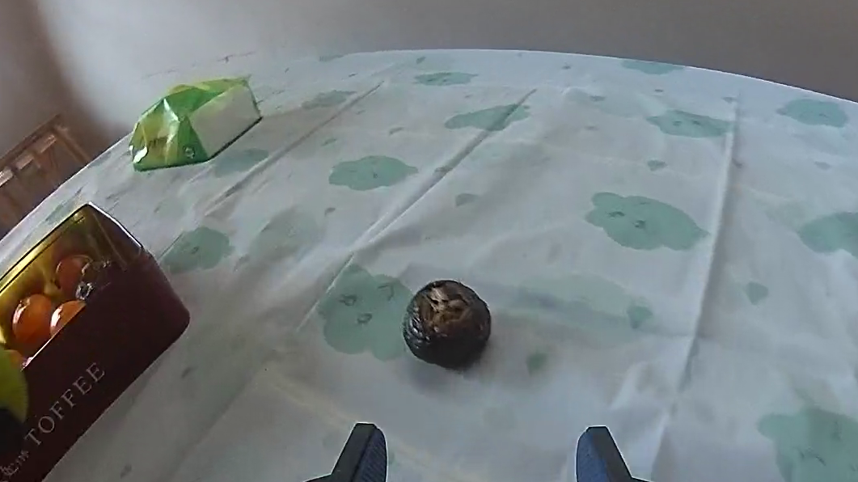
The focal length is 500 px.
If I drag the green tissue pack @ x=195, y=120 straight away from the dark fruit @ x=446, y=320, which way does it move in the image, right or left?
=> Left.
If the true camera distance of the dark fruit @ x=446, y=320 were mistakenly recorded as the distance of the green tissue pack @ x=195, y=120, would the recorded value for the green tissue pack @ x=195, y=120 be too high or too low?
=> Too low.
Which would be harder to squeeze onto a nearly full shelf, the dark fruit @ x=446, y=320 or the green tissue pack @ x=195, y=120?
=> The green tissue pack.
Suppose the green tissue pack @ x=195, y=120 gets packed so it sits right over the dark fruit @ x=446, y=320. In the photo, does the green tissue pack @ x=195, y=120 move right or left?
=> Right.
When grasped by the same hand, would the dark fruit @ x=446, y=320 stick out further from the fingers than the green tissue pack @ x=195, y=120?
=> No.
